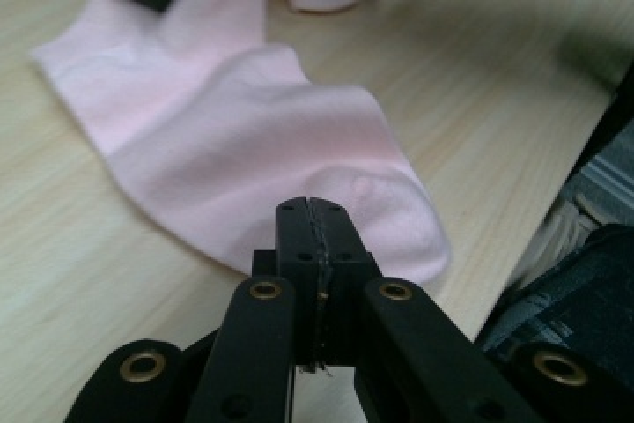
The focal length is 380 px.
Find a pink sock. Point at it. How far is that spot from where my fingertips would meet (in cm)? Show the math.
Where the fingertips would meet: at (307, 237), depth: about 11.4 cm
Pink sock: at (224, 138), depth: about 13.0 cm
Forward = object depth - fingertip depth = 13.0 - 11.4 = 1.6 cm
Right of the fingertips: about -2.7 cm
Down from the fingertips: about -3.2 cm
Distance = sqrt(forward^2 + right^2 + down^2) = sqrt(1.6^2 + (-2.7)^2 + (-3.2)^2) = 4.5 cm
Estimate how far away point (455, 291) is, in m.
0.127
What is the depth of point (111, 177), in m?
0.129
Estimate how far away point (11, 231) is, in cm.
11.8
